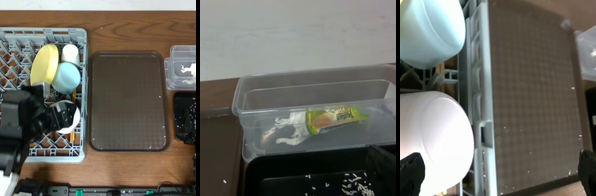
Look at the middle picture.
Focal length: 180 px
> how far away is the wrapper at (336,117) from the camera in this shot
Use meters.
Roughly 0.282m from the viewpoint.
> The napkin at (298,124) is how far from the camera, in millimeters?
Approximately 278mm.
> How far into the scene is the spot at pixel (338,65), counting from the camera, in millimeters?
It's 646mm away.
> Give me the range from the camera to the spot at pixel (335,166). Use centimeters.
I'd say 27.7cm.
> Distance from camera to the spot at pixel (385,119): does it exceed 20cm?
Yes
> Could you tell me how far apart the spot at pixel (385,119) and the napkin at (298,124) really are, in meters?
0.138m
